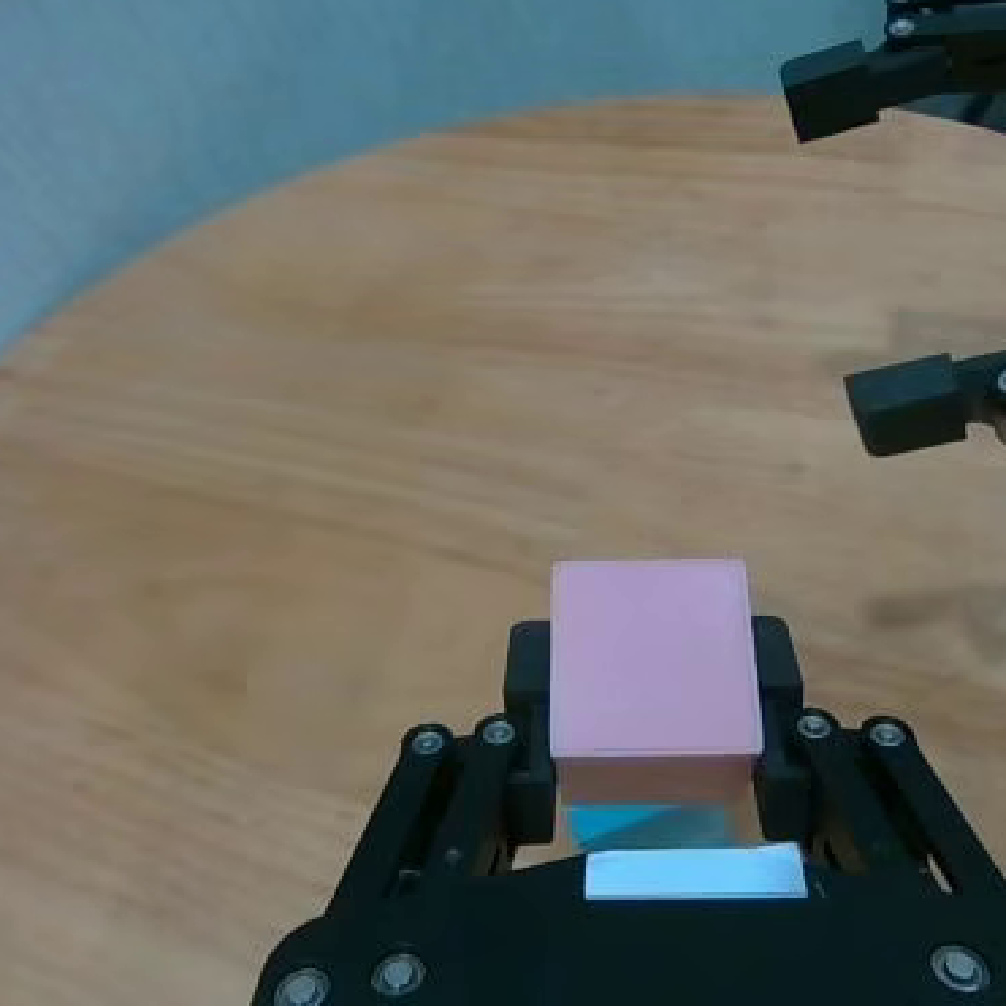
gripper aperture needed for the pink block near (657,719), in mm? 28 mm
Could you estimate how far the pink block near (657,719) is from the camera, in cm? 14.2 cm
